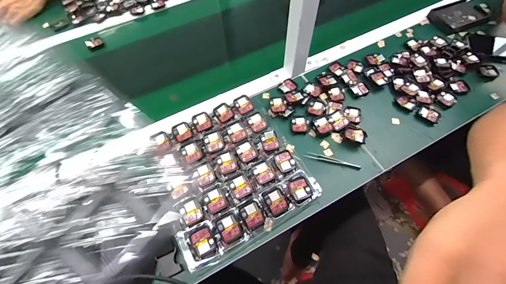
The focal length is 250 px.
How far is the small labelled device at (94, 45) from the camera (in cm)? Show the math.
Edge pixels: (86, 47), (103, 40)
True span parallel to the image plane ≈ 5.2 cm
Span in pixels = √((103 - 86)² + (47 - 40)²) = 18 px
Distance from the camera = focal length · true span / span in pixels = 250 · 5.2 / 18 = 72.2 cm
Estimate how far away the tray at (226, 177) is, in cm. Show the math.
Edge pixels: (158, 269), (314, 178)
True span parallel to the image plane ≈ 35.6 cm
Span in pixels = √((314 - 158)² + (269 - 178)²) = 181 px
Distance from the camera = focal length · true span / span in pixels = 250 · 35.6 / 181 = 49.2 cm
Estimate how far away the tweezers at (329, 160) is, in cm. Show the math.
Edge pixels: (305, 154), (361, 166)
True span parallel to the image plane ≈ 11.9 cm
Span in pixels = √((361 - 305)² + (166 - 154)²) = 57 px
Distance from the camera = focal length · true span / span in pixels = 250 · 11.9 / 57 = 52.2 cm
